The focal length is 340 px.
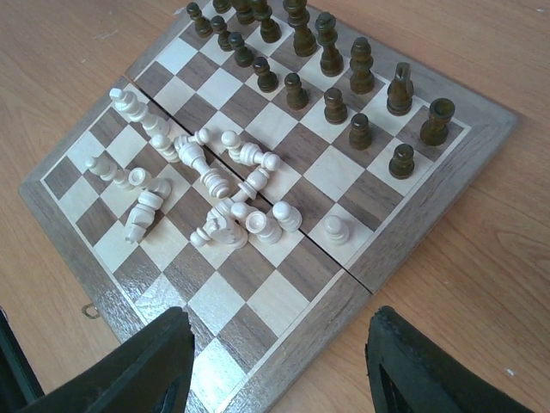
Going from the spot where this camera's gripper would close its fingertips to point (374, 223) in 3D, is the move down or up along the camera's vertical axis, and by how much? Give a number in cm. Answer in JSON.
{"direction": "up", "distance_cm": 2.3}

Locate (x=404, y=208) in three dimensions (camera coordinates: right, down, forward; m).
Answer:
(0.080, 0.002, 0.209)

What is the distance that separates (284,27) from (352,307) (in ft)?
0.738

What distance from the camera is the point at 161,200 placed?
24.9cm

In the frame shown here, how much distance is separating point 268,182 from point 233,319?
0.095 metres

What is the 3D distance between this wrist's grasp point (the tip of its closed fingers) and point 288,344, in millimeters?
120

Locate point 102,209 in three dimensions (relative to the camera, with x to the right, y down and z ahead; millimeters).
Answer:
(-140, 3, 272)

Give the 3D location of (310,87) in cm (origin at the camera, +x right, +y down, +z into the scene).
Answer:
(2.7, -8.9, 25.3)

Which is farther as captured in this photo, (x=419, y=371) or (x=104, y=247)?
(x=104, y=247)

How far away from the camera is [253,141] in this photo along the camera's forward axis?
0.252 meters

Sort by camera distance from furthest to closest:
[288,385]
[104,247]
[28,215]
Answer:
[28,215] > [104,247] > [288,385]

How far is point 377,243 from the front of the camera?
20.7 centimetres

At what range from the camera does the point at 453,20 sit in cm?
26.6

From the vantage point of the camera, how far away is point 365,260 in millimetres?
206

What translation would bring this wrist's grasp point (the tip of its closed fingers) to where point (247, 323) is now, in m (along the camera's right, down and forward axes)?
(-0.019, 0.041, 0.119)

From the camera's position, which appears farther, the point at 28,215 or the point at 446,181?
the point at 28,215

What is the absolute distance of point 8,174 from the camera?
13.75 inches

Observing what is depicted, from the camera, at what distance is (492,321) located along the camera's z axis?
20.1 centimetres

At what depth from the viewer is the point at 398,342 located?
0.239 ft

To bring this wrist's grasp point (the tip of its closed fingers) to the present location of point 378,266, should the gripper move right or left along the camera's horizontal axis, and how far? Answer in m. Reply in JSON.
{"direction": "right", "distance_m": 0.061}

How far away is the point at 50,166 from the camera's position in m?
0.301

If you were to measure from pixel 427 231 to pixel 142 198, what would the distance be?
194mm

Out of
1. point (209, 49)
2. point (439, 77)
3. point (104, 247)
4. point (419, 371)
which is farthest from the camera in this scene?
point (209, 49)

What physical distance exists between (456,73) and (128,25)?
336mm

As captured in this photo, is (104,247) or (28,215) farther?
(28,215)

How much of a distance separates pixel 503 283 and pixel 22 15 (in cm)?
58.8

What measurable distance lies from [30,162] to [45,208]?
9.3 cm
